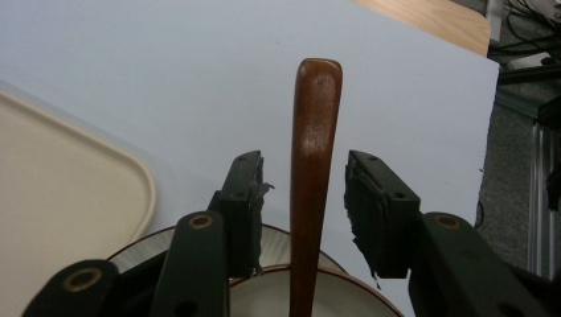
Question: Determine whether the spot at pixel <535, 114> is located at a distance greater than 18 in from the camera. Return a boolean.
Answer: true

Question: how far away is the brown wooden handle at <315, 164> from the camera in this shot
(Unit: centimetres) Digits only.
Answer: 8.0

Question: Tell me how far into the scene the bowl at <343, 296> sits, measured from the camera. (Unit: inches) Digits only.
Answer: 4.5

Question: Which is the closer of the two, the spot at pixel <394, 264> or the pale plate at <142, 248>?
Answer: spot at pixel <394, 264>

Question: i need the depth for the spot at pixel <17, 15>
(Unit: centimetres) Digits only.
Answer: 22.9

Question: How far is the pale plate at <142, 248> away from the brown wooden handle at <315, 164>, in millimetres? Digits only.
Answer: 110

